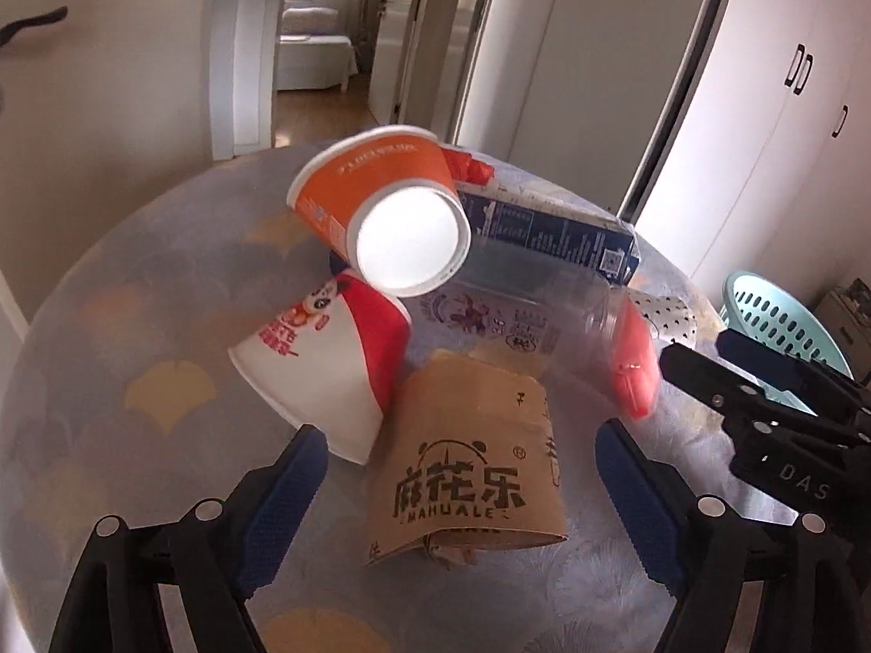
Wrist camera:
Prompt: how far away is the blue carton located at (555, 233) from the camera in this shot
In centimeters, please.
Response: Roughly 22.5cm.

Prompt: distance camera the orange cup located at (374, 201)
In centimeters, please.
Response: I'd say 15.2cm.

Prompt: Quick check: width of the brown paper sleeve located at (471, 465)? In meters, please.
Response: Approximately 0.073m.

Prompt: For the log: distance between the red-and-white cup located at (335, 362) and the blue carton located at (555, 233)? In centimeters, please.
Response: approx 14.2cm

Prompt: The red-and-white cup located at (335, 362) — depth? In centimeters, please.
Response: 17.0cm or so.

